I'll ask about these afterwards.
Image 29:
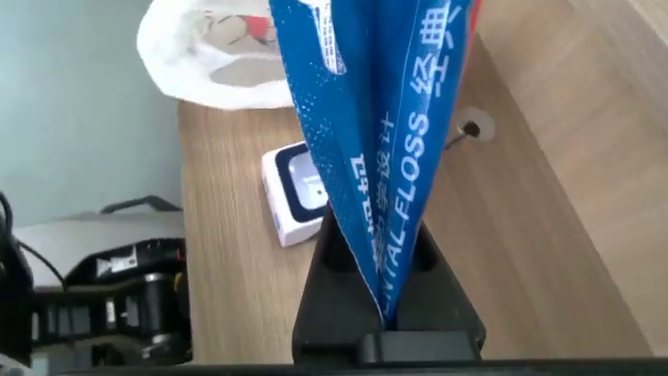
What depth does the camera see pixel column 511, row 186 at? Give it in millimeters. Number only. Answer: 422
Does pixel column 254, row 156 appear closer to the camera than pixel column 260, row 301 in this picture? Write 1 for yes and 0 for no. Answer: 0
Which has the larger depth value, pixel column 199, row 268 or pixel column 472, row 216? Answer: pixel column 472, row 216
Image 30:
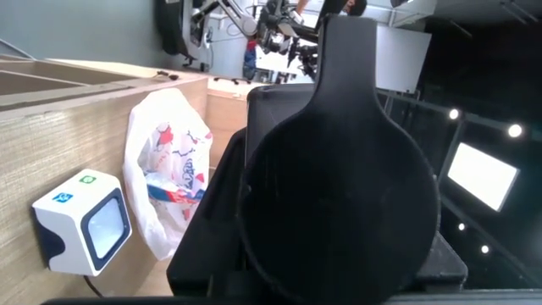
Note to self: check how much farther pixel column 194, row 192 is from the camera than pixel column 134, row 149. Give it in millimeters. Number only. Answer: 128
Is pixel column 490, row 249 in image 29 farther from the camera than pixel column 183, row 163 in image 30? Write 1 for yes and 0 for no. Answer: 0
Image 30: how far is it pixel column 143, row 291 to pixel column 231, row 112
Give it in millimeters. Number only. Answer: 599
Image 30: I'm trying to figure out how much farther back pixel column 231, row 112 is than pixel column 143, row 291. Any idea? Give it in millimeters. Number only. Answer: 364
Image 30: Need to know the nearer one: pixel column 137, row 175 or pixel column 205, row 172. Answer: pixel column 137, row 175
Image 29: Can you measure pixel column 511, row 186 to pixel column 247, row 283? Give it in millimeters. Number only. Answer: 333
